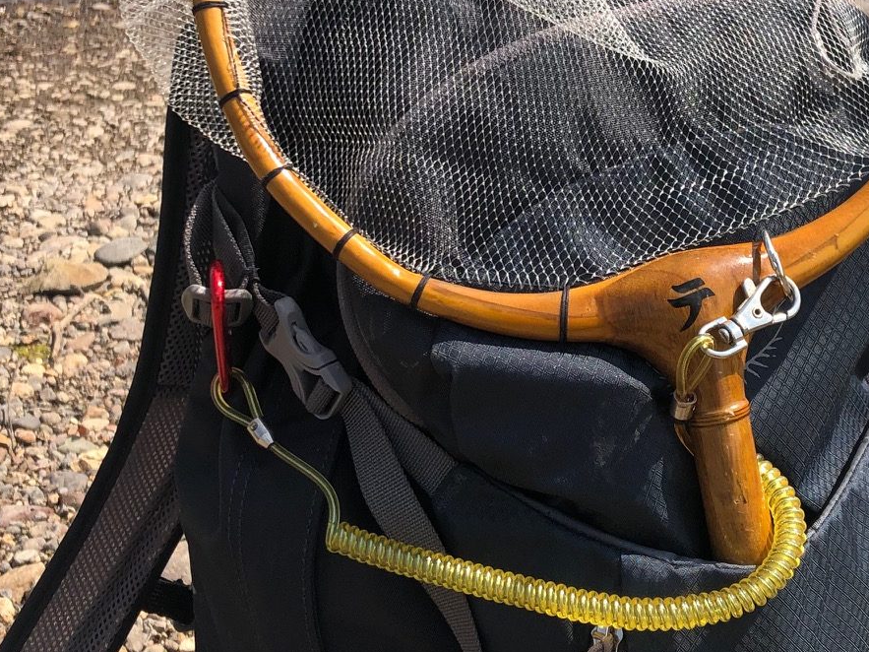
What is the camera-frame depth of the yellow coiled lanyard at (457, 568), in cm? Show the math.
Edges: (216, 407), (802, 505)
True size across the view ≈ 19.8 cm
Size in pixels = √((802 - 216)² + (505 - 407)²) = 594 px
Focal length ≈ 1730 px
Depth = focal length · true size / size in pixels = 1730 · 19.8 / 594 = 57.7 cm
